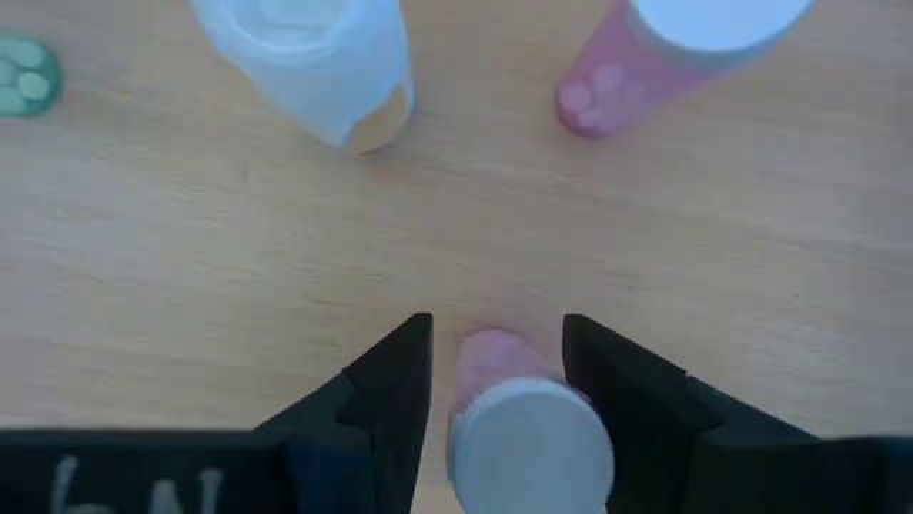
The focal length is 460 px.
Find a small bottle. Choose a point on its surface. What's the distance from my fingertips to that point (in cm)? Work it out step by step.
Where the fingertips would meet: at (499, 331), depth ≈ 10.9 cm
Small bottle: at (30, 69), depth ≈ 12.3 cm
Forward = object depth - fingertip depth = 12.3 - 10.9 = 1.4 cm
Right of the fingertips ≈ -12.5 cm
Down from the fingertips ≈ -6.8 cm
Straight-line distance = √(forward² + right² + down²) = √(1.4² + (-12.5)² + (-6.8)²) = 14.3 cm
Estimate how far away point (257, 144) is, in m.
0.129
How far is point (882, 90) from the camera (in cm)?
13.4
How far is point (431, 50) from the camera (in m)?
0.130
